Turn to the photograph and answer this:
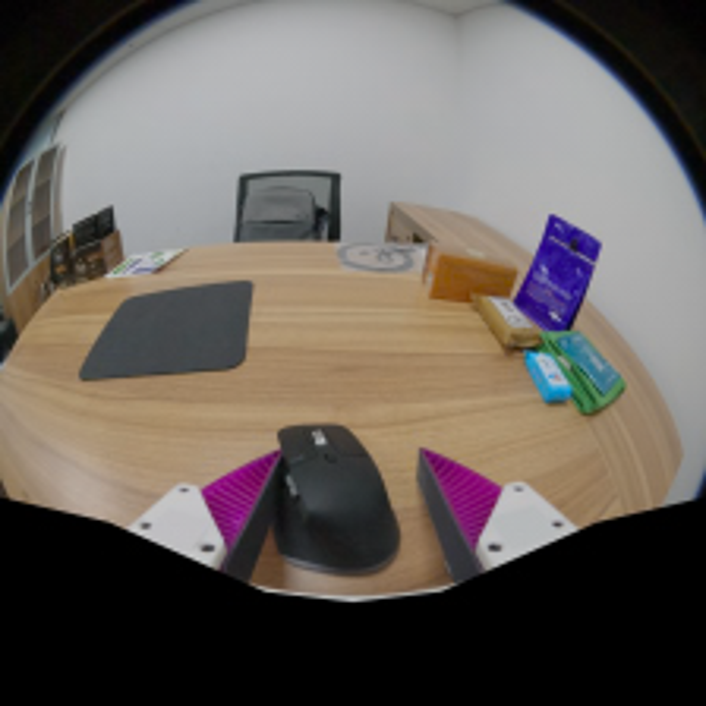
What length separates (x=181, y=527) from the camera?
0.217ft

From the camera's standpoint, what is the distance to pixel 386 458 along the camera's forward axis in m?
0.211

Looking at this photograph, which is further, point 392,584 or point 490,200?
point 490,200

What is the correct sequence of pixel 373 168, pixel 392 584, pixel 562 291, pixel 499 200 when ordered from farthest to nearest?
pixel 373 168
pixel 499 200
pixel 562 291
pixel 392 584

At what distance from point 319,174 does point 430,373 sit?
1.022 meters

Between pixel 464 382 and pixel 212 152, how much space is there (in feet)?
5.962

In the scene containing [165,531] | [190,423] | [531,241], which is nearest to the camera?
[165,531]

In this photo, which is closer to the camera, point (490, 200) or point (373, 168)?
point (490, 200)

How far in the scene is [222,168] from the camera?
4.116 ft

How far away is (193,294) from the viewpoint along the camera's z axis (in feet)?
1.237

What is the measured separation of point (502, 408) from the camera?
0.851 ft

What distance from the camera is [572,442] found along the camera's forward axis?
0.221 m

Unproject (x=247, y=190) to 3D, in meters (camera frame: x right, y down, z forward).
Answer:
(-0.428, -0.650, 0.914)

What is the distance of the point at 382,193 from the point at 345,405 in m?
1.623

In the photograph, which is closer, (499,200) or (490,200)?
(499,200)

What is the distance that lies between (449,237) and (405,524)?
2.639ft

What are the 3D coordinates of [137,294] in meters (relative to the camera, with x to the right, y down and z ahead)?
(-0.393, -0.104, 0.375)

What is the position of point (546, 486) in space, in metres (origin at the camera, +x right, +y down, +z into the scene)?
(0.180, 0.126, 0.184)

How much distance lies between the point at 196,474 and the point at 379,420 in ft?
0.538

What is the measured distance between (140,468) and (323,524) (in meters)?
0.171

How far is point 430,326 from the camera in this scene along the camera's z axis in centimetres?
36.4

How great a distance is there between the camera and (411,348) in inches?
12.74

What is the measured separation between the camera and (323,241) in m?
0.994
